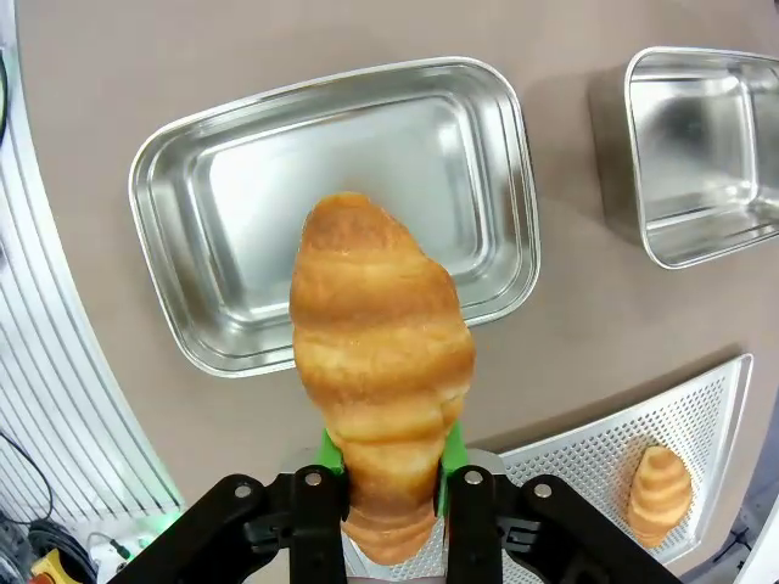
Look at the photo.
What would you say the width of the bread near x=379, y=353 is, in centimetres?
roughly 4.4 centimetres
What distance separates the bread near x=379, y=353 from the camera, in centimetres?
roughly 10.4 centimetres
